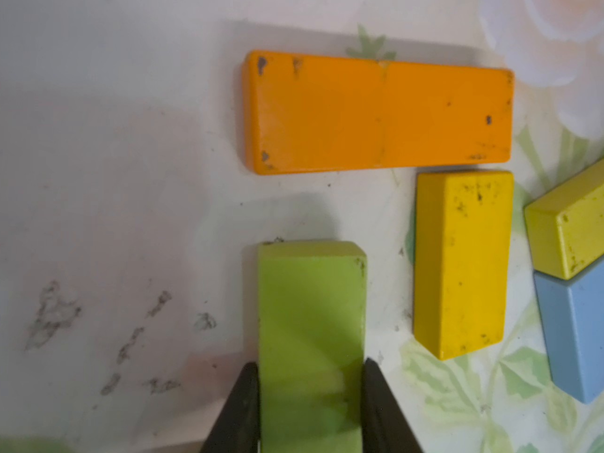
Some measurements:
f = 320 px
how much further forward from the fingertips to the yellow block seen at (462, 263)
I need it in inches.
1 inch.
How far away along the pointing direction is the orange block seen at (376, 113) from the gripper fingertips? I need it in inches.
1 inch.
Current distance from fingertips to the green block seen at (312, 320)? I need it in inches.
1 inch.
By how much, and which way, is the yellow block seen at (462, 263) off to the side of the gripper? I need it in inches.
Right 2 inches.
